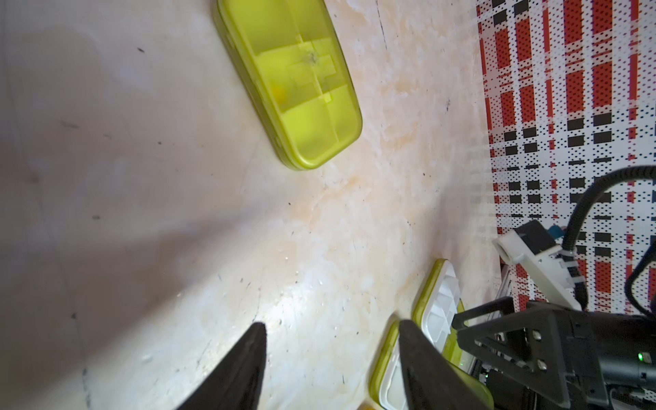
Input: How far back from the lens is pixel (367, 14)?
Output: 20.9 cm.
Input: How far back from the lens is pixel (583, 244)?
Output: 48.7 cm.
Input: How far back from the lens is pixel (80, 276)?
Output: 8.7 cm.
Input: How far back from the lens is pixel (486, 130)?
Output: 46.6 cm.
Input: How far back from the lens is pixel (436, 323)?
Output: 25.9 cm.
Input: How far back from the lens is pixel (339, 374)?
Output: 17.9 cm.
